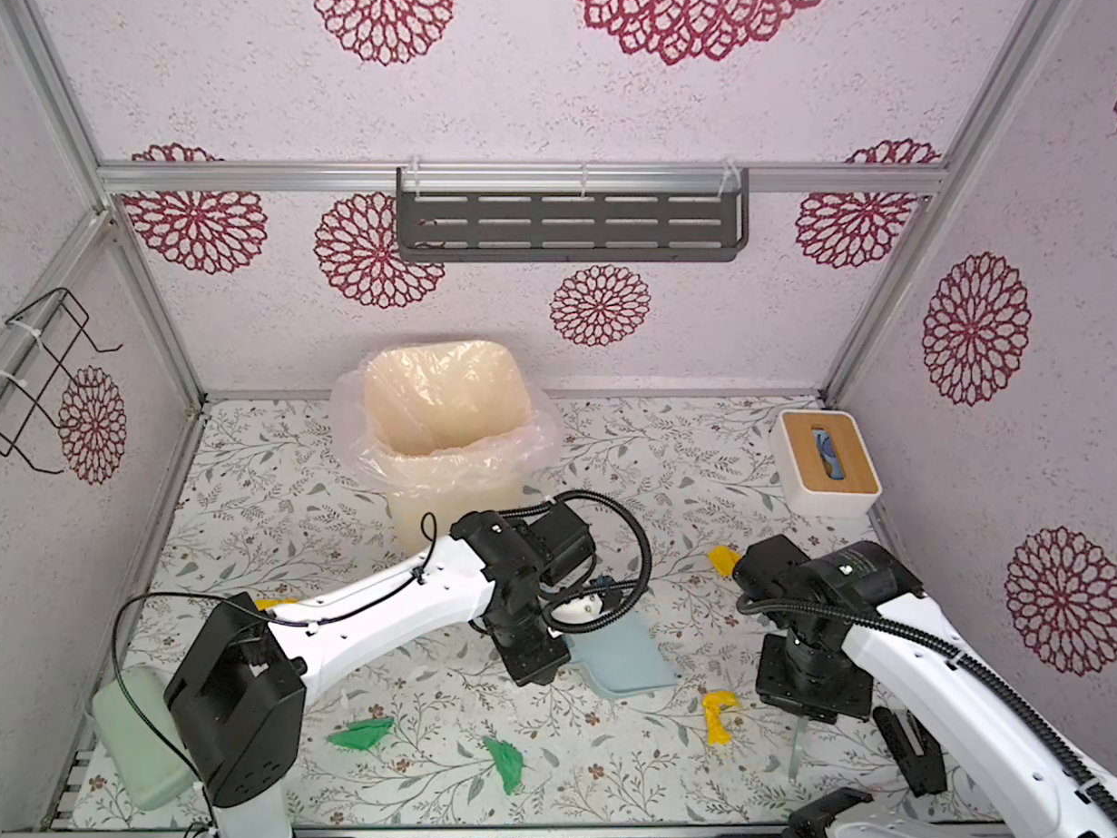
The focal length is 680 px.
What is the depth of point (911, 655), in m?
0.488
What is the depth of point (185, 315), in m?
1.142
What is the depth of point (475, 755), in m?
0.845
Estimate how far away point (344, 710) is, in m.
0.876
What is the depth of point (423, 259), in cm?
107.4
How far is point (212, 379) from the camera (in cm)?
124.6
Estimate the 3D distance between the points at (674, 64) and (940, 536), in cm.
76.2
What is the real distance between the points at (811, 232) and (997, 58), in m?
0.284
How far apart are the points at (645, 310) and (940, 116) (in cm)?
46.7
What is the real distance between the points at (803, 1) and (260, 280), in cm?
83.0
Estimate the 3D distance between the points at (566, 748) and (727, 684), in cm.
23.7
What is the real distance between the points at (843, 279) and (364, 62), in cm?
80.7
